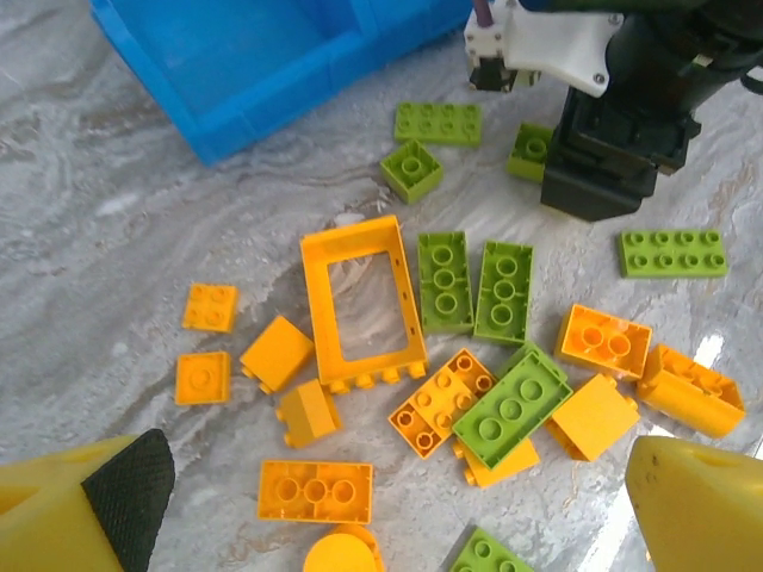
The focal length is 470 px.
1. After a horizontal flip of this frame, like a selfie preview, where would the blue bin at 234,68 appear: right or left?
right
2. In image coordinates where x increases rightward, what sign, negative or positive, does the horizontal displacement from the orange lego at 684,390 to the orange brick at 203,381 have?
negative
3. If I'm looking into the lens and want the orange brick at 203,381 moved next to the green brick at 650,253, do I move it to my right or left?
left
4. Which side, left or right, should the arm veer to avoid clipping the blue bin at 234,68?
right
